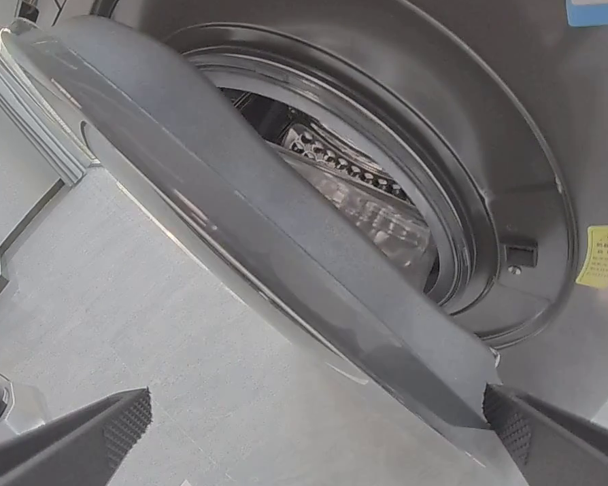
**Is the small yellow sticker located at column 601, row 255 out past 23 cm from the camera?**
No

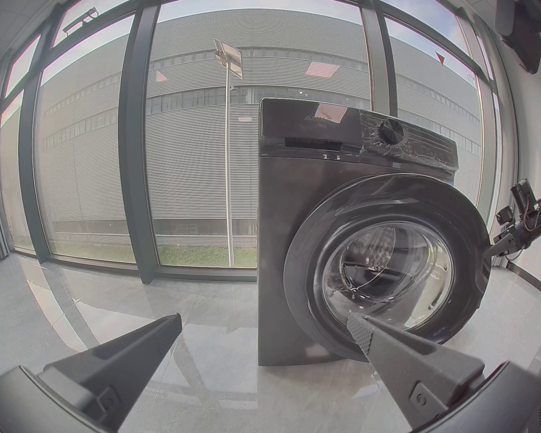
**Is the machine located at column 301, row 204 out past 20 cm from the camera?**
Yes

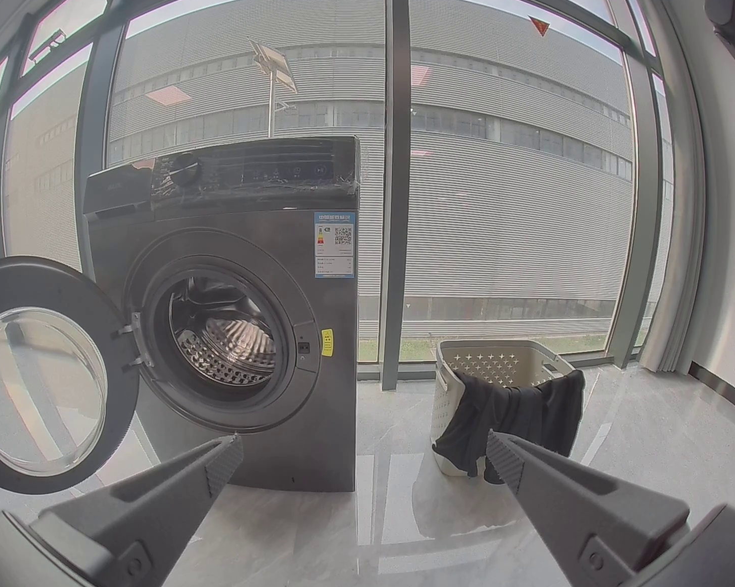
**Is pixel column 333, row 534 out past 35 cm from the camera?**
Yes

